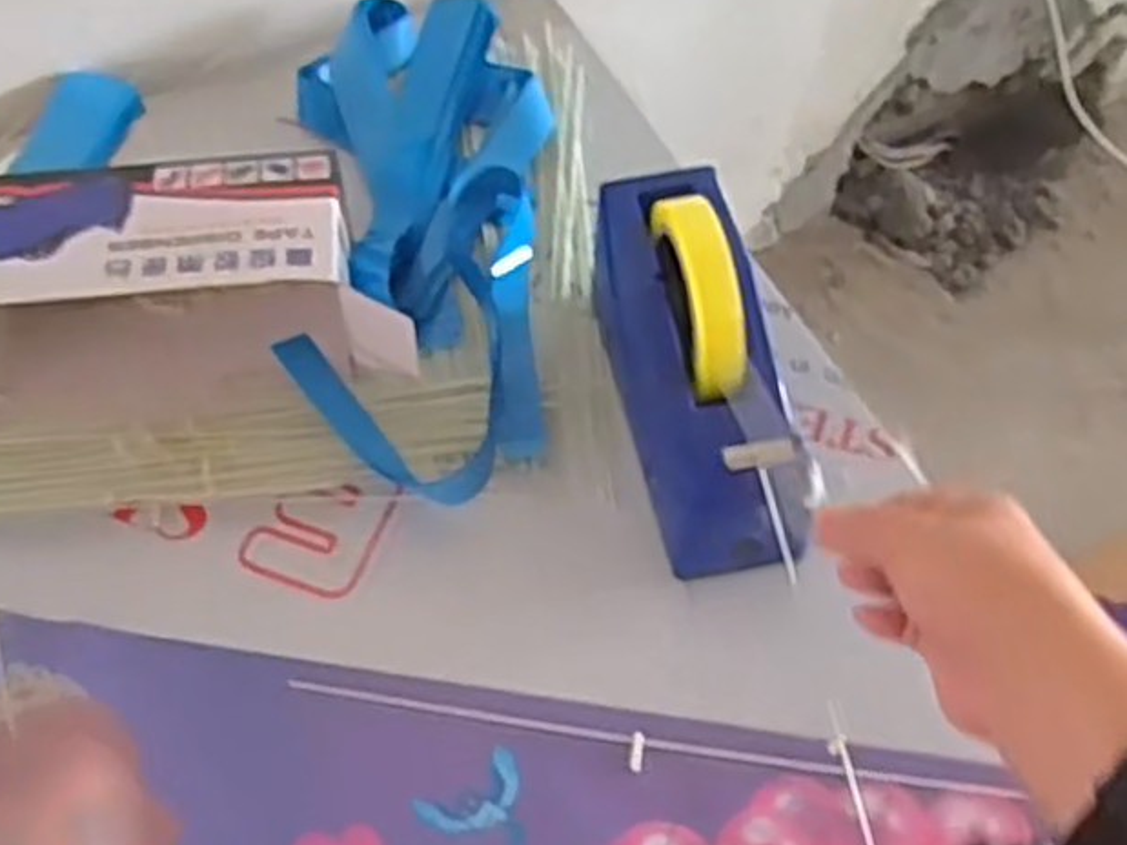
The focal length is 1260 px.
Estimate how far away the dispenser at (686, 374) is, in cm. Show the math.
Endpoints: (643, 175), (753, 570)
True span: about 21.4 cm
Apparent span = sqrt((753 - 643)^2 + (570 - 175)^2) = 410 px
Depth = focal length * true span / apparent span = 1260 * 21.4 / 410 = 65.8 cm
